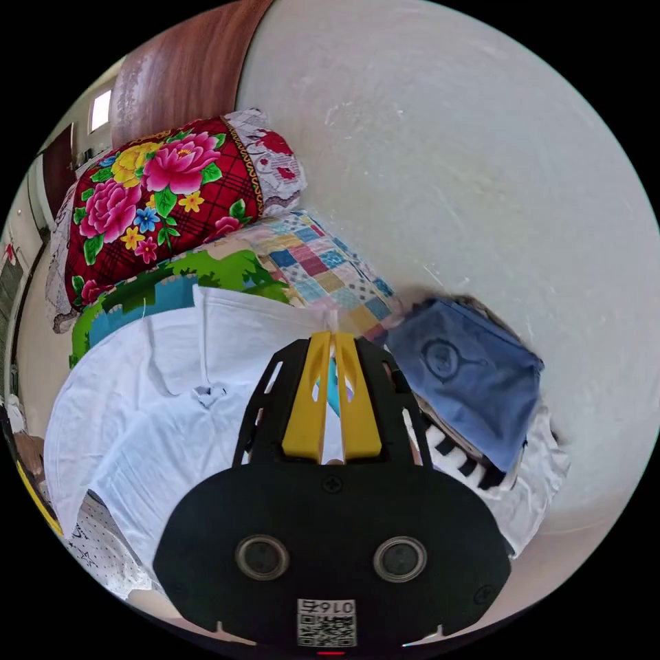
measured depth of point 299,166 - 0.535 m
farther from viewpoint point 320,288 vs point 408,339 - point 320,288
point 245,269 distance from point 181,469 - 0.519 m
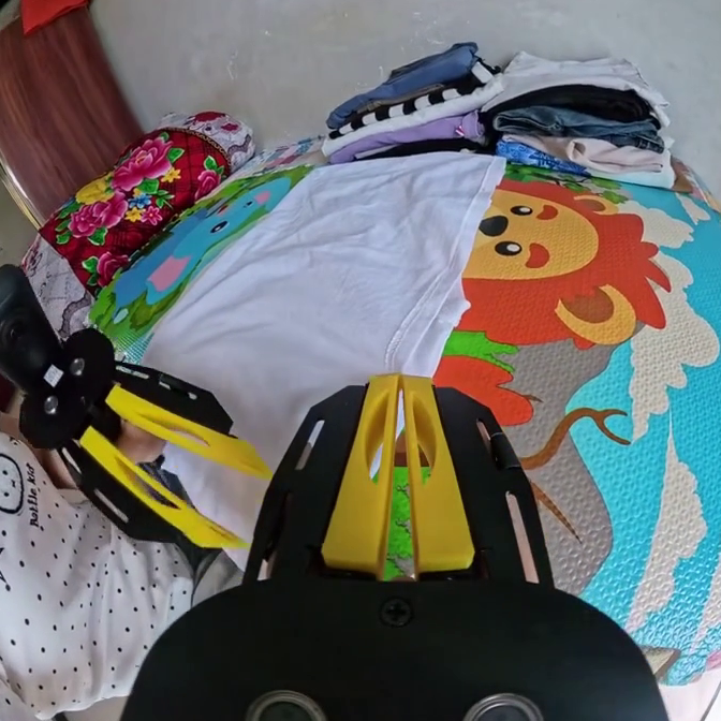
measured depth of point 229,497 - 0.244 m
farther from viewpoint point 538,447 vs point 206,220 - point 206,220
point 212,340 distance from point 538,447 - 0.379 m
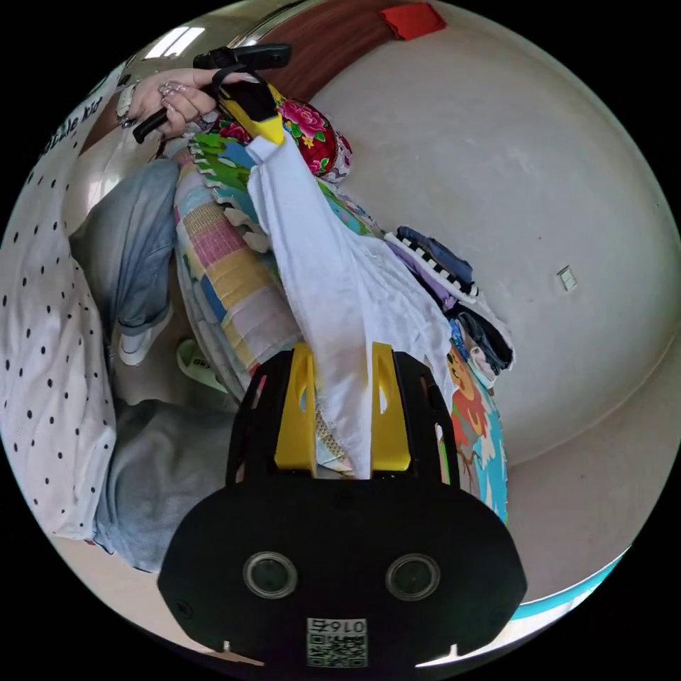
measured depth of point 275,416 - 0.072 m
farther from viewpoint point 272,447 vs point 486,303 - point 486,303
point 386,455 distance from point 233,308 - 0.248 m
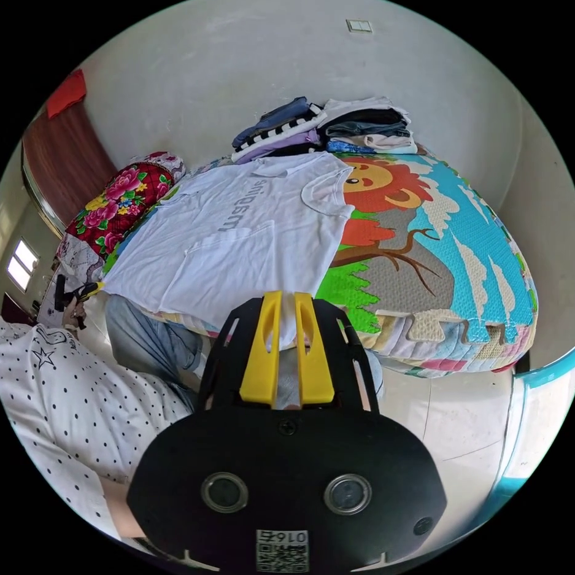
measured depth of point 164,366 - 0.479 m
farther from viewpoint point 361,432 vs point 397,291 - point 397,291
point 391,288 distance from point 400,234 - 0.110 m
